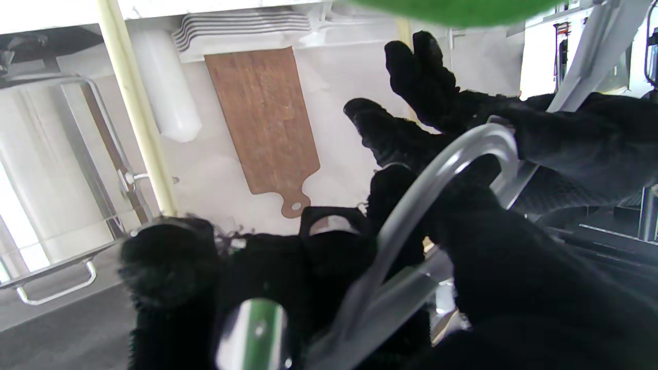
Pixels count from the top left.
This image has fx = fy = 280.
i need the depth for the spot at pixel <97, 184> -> roughly 15.3 inches
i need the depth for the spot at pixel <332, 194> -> roughly 22.9 inches
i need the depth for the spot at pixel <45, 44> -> roughly 13.8 inches
